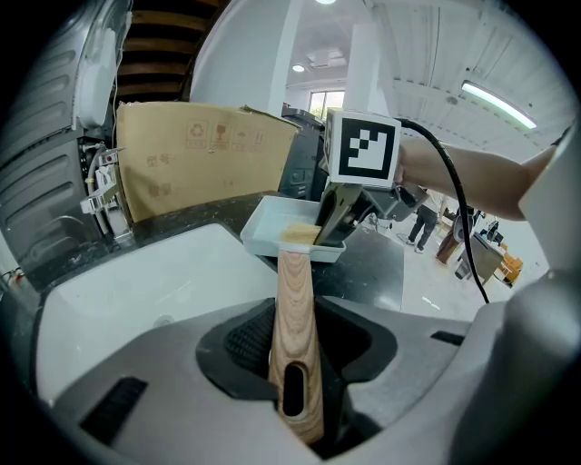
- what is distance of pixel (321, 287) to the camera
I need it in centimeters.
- Pixel (321, 287) sits about 17.9 centimeters away.
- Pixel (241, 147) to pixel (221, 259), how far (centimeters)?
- About 32.8 centimeters, straight-line.
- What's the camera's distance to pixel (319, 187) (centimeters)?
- 144.4 centimeters, roughly.
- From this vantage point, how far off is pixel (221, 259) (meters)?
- Estimated at 0.216 meters.
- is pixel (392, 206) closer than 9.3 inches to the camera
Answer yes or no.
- Yes
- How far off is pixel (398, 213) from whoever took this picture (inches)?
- That's 6.5 inches.
